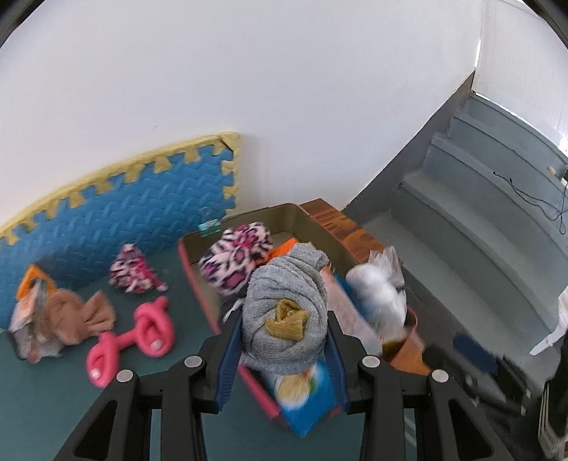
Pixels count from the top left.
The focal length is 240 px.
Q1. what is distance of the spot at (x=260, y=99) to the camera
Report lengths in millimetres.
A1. 353 millimetres

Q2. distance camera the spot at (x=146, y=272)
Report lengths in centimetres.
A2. 24.9 centimetres

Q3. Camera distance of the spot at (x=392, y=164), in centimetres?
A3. 74.0 centimetres

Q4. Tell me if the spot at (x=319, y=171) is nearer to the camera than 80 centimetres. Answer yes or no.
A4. yes

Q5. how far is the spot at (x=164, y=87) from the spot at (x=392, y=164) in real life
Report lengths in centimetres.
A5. 72.8 centimetres

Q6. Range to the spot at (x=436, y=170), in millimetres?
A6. 878 millimetres

